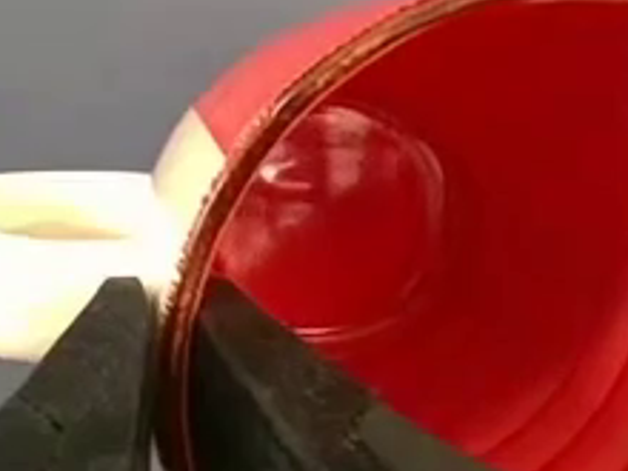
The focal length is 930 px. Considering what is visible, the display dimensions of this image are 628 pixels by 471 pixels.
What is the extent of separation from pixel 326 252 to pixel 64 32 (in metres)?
0.081

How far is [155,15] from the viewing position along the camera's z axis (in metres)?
0.206

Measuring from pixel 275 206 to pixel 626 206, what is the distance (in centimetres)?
5.5

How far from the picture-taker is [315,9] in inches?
8.53

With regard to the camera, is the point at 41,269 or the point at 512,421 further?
the point at 512,421

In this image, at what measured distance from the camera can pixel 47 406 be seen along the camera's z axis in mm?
71

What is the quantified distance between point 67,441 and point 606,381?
0.102 meters

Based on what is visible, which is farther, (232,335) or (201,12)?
(201,12)

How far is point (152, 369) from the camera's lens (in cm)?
8.7

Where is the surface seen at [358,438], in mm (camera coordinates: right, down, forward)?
(3, 15, 72)

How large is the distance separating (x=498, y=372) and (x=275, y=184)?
47mm

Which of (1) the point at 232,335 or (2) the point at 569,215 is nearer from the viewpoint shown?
(1) the point at 232,335

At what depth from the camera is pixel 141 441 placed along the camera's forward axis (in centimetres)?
7.0

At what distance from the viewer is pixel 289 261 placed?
0.169 metres

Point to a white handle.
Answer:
(18,249)

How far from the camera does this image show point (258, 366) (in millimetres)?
83

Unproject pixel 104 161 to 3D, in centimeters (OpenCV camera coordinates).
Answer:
(-4.8, -1.7, 20.9)

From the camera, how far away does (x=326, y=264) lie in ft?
0.560
